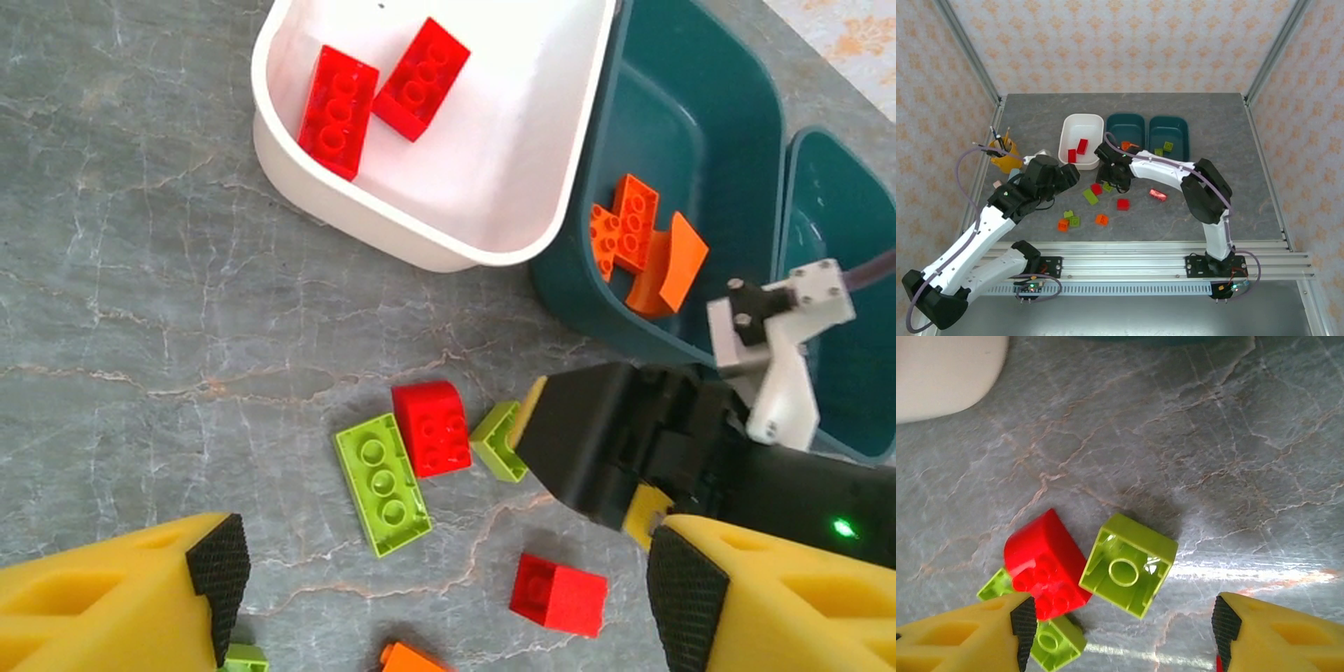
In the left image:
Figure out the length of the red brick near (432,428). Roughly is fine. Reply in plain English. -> The overall length of the red brick near (432,428) works out to 5 cm.
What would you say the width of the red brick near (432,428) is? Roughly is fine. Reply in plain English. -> The real-world width of the red brick near (432,428) is close to 3 cm.
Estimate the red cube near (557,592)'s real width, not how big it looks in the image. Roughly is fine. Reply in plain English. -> Side to side, the width of the red cube near (557,592) is about 3 cm.
